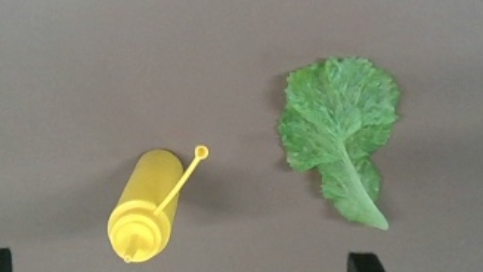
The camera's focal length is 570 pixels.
Operator: If a vertical line swept across the image from right to left, which would it hit last: the yellow squeeze bottle at (141, 218) or the green lettuce leaf?
Robot: The yellow squeeze bottle.
Operator: Which direction, left or right, is a sideways-moving arm going if it passes over the yellow squeeze bottle at (141, 218) before the green lettuce leaf?
Robot: Right.
